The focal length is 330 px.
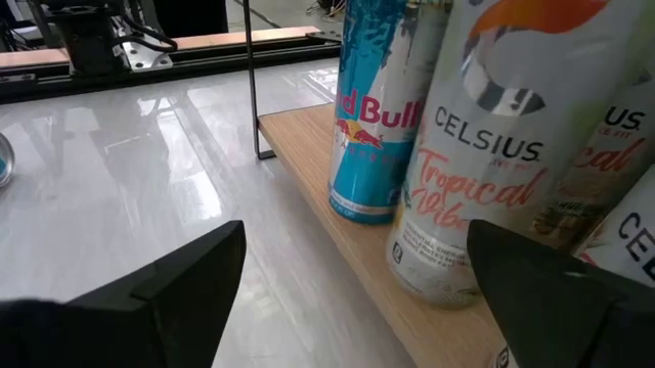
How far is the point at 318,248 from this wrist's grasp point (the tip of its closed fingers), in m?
0.142

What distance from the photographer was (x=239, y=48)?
536 mm

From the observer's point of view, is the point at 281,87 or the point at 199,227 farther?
the point at 281,87

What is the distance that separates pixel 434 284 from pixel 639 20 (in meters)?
0.120

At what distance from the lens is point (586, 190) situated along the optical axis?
0.493 ft

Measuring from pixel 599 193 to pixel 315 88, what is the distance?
37.6 cm

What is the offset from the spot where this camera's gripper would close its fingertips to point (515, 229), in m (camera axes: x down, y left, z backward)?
(0.000, -0.064, -0.020)

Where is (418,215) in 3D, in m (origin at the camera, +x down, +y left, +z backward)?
(0.014, -0.041, -0.147)

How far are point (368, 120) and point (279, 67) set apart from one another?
0.406 m

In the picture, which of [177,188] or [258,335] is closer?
[258,335]

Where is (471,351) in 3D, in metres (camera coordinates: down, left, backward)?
(0.077, -0.067, -0.150)

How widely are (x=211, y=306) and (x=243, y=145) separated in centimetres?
28.2

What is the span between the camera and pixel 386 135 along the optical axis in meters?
0.164

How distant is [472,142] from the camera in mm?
112

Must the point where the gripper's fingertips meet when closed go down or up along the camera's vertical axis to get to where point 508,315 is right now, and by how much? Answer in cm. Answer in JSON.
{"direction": "down", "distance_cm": 1.7}

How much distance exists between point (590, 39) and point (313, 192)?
17.1 cm

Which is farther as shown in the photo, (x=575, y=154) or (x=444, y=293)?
(x=444, y=293)

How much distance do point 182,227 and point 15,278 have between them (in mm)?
105

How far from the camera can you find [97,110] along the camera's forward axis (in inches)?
15.28

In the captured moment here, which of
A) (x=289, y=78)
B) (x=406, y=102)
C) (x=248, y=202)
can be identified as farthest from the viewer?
(x=289, y=78)

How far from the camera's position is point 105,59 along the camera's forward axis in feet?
1.347

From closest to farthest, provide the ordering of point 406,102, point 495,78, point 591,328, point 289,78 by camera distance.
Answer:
point 591,328, point 495,78, point 406,102, point 289,78

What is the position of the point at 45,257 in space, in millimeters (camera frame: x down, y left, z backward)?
(52, 195, -228)

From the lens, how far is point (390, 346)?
19.4cm

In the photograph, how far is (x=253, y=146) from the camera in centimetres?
34.8

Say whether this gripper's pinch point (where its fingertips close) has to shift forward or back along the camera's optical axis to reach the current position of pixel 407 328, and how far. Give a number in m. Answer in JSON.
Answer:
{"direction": "forward", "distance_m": 0.050}

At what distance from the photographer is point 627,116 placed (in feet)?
0.413
